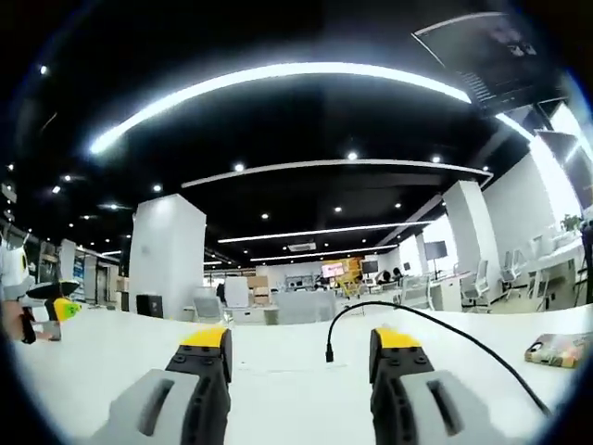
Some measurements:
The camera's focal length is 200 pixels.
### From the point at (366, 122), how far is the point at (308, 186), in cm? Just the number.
152

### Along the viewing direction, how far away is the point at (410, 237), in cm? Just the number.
535

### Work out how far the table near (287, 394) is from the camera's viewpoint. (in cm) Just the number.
24

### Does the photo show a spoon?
No

